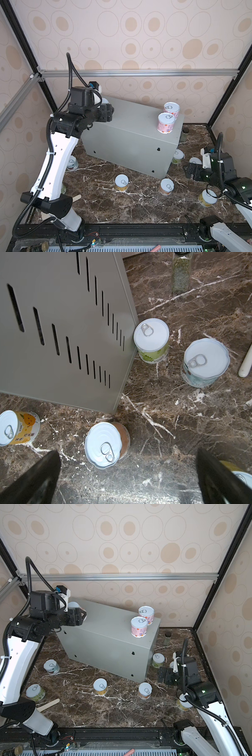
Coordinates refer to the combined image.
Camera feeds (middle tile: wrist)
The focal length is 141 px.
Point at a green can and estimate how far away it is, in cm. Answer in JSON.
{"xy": [152, 339], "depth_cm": 29.6}
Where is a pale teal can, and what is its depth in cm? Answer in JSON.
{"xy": [205, 361], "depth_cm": 25.6}
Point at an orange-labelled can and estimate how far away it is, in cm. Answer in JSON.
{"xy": [107, 445], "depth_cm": 26.0}
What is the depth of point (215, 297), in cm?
35.0
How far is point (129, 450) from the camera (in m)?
0.304
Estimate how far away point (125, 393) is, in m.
0.342
